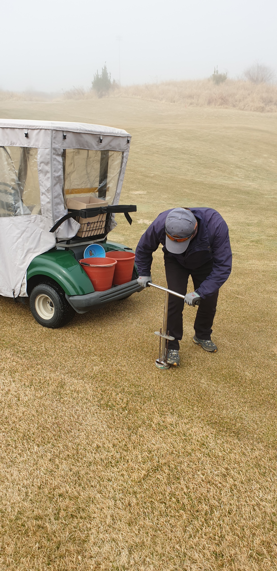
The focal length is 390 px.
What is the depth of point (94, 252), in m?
4.309
